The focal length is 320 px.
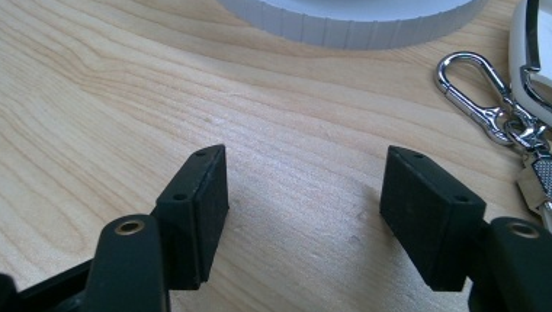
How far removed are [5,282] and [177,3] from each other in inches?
5.85

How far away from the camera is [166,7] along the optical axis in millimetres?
162

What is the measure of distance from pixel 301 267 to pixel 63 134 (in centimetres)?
10.4

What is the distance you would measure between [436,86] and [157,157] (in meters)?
0.118

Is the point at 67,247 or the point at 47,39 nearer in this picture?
the point at 67,247

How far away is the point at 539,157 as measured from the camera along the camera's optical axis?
10.6cm

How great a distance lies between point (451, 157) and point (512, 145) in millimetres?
25

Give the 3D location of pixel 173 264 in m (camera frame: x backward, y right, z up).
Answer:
(-0.070, -0.023, -0.024)

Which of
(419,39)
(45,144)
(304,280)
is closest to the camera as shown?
(304,280)

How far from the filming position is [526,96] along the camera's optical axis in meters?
0.111

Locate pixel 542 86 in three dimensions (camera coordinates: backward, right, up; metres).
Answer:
(-0.110, 0.094, 0.025)

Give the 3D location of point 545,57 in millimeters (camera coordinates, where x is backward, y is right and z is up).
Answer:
(-114, 99, 36)

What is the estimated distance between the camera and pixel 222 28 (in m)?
0.153

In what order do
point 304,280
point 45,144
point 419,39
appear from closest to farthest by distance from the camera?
1. point 304,280
2. point 45,144
3. point 419,39

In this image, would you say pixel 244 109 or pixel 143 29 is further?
pixel 143 29

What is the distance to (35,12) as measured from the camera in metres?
0.161

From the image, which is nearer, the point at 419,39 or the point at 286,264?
the point at 286,264

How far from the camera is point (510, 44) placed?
127 mm

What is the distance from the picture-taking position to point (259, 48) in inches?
5.76

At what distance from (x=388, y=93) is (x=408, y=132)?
20 mm

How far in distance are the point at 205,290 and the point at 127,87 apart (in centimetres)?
9.1

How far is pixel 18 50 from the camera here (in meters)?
0.147

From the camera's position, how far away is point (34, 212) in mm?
107
